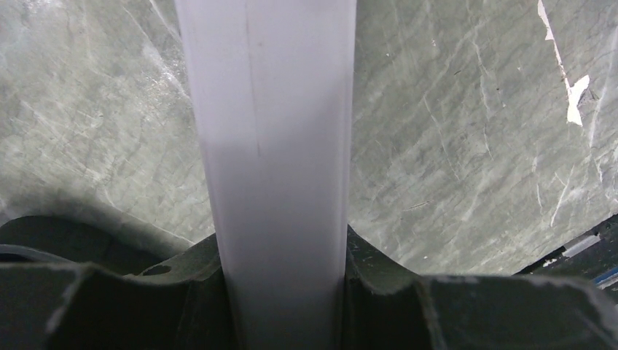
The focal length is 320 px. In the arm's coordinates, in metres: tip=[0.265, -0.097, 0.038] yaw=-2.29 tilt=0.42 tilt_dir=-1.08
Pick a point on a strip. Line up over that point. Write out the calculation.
Strip: at (273, 146)
Going straight down, the gripper lands at: (295, 213)
Error right in the picture: about -0.011 m
Error up in the picture: about 0.061 m
Picture right, in the arm's axes = (cos(yaw), sin(yaw)) = (cos(-2.29), sin(-2.29)) = (-0.659, -0.752)
Picture up, in the arm's axes = (-sin(yaw), cos(yaw)) = (0.752, -0.659)
Move = error right * picture right + error up * picture up = -0.011 * (-0.659, -0.752) + 0.061 * (0.752, -0.659) = (0.053, -0.032) m
New position = tip + move = (0.265, -0.097) + (0.053, -0.032) = (0.318, -0.129) m
Distance to move = sqrt(0.053^2 + (-0.032)^2) = 0.062 m
Lined up before moving (within 0.02 m)? 0.062 >= 0.02, so no
